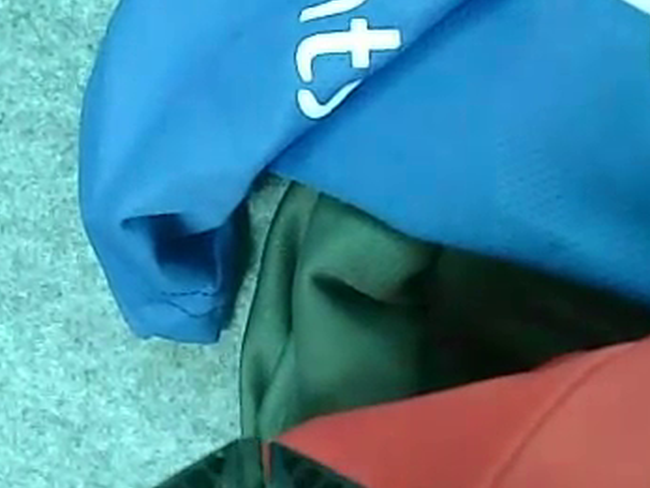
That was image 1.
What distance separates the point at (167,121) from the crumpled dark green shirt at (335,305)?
approximately 5.0 cm
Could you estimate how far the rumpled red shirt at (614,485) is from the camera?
approximately 10.5 cm
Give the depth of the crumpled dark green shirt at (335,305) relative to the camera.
approximately 15.9 cm
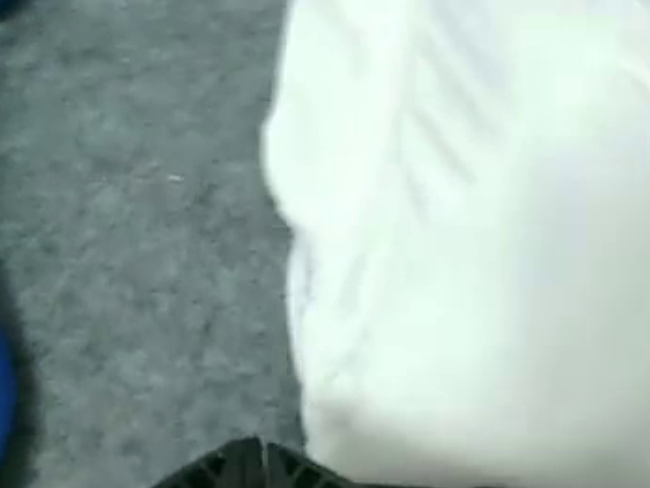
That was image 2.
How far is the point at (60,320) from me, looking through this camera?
approximately 18.0 cm
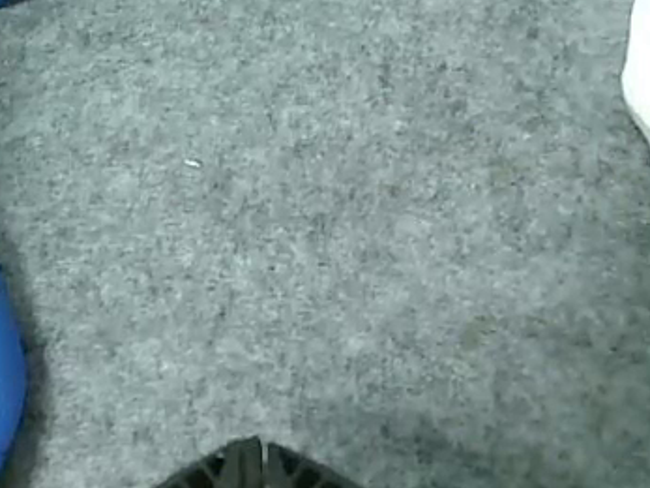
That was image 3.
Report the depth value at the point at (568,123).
approximately 18.7 cm
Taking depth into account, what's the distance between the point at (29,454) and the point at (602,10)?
approximately 15.8 cm
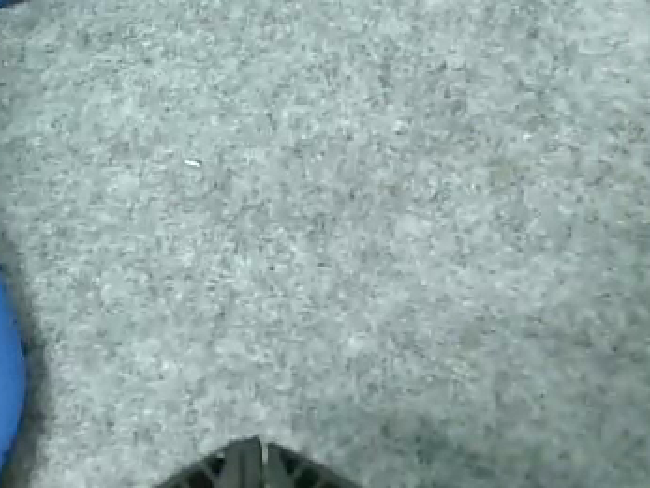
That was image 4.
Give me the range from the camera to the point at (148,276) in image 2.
approximately 18.2 cm
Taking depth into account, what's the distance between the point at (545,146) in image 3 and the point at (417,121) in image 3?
approximately 2.9 cm
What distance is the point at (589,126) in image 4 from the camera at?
approximately 18.6 cm
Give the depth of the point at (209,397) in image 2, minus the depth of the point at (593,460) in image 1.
6.2 cm
